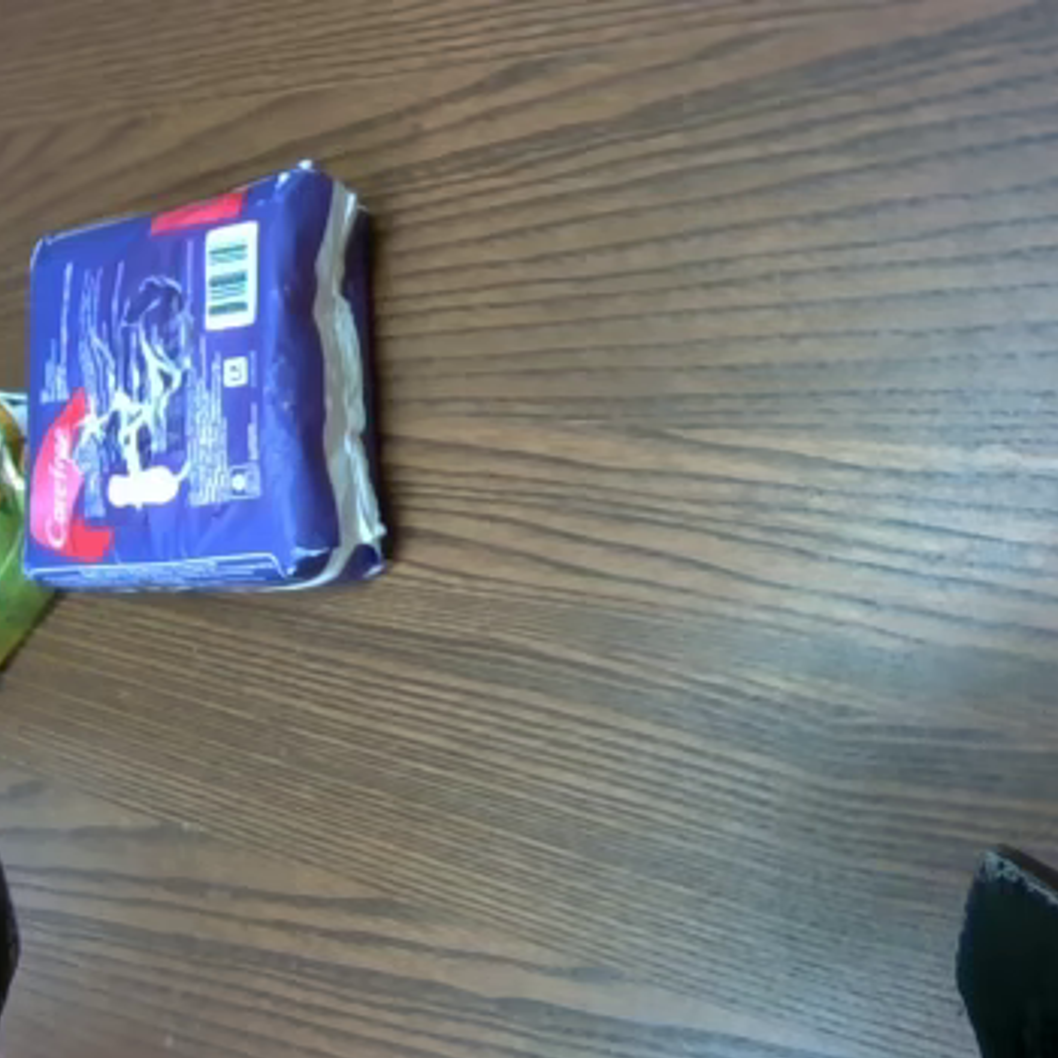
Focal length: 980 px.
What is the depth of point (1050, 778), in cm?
24.4
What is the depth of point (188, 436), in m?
0.307
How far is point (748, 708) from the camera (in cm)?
27.9
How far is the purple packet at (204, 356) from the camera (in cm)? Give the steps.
Physical size ≈ 12.2 cm
Opposite edges: (204, 204), (204, 587)
Apparent size = 587 − 204 = 383 px
Depth = focal length × physical size / apparent size = 980 × 12.2 / 383 = 31.2 cm
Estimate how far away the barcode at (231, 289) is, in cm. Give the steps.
Physical size ≈ 3.3 cm
Opposite edges: (231, 225), (231, 327)
Apparent size = 327 − 225 = 102 px
Depth = focal length × physical size / apparent size = 980 × 3.3 / 102 = 31.7 cm
